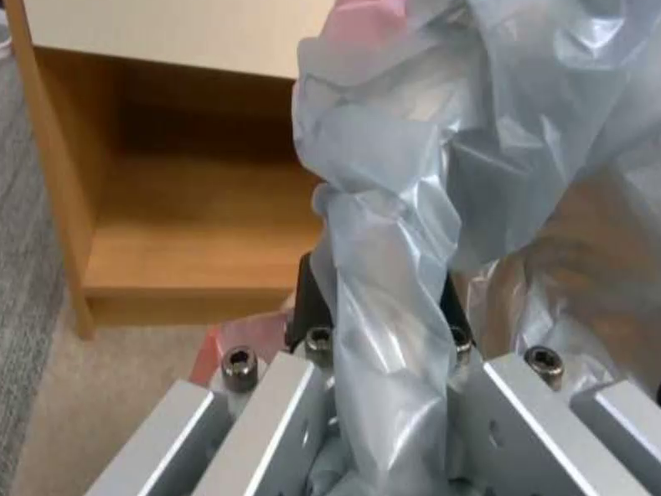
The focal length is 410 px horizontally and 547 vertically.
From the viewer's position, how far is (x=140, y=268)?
0.461 meters

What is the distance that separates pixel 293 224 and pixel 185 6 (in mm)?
290

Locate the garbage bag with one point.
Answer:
(427, 143)

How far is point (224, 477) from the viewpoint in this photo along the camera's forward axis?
0.225 ft

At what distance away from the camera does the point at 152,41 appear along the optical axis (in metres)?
0.309

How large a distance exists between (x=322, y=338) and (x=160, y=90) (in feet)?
2.013

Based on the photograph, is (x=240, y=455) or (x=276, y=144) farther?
(x=276, y=144)

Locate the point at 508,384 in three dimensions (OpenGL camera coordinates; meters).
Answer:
(0.036, -0.021, -0.083)

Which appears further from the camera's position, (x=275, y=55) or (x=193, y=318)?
(x=193, y=318)

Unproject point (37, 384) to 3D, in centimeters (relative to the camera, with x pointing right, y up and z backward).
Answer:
(-31.2, -11.0, -43.4)

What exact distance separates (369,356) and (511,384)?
0.031 meters

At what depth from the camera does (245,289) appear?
0.484 metres

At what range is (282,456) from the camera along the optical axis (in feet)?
0.253

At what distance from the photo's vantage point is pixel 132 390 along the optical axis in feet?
1.480

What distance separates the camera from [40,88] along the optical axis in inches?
12.49

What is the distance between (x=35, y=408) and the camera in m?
0.420

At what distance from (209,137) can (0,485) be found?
1.306 ft

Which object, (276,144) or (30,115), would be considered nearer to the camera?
(30,115)
